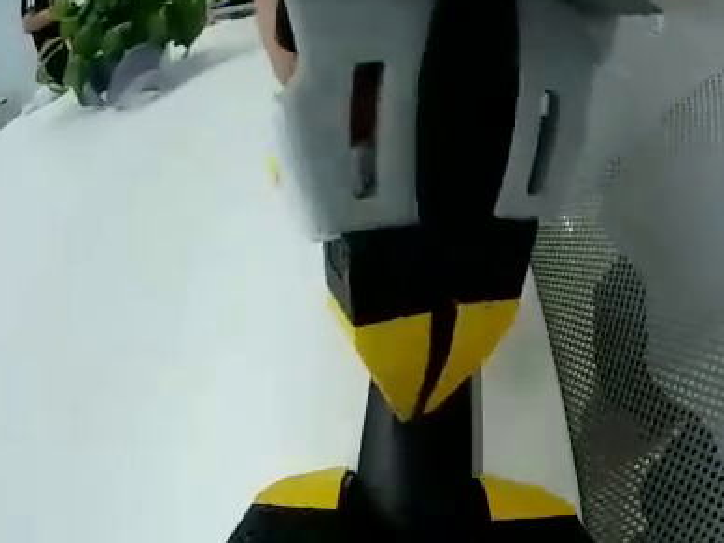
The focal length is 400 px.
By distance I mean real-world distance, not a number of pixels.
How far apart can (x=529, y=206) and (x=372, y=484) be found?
0.098 meters

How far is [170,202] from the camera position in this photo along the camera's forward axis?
0.267 metres

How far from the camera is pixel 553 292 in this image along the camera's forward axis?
0.635 feet

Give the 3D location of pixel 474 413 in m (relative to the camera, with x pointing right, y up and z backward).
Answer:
(0.040, -0.051, -0.132)

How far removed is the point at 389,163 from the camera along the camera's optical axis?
0.082 m

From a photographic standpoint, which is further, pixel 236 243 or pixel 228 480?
pixel 236 243

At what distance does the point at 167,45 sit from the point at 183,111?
0.693 ft

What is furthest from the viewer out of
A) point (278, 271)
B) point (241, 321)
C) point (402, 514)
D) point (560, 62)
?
point (278, 271)

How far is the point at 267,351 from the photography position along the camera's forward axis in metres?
0.170

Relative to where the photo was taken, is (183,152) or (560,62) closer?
(560,62)

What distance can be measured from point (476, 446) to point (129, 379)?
0.512 ft

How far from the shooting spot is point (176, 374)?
16.3 cm

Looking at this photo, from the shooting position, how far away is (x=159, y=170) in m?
0.308

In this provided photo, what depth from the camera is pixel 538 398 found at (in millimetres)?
144

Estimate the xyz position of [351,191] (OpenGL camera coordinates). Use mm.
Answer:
(-2, 17, -83)

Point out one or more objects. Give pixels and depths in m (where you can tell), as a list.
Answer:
- white table (77, 359)
- narrow black remote control (411, 456): 0.118 m
- green potted plant (137, 4): 0.451 m

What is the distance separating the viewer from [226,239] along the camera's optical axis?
0.757ft

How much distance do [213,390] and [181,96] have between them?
476 millimetres
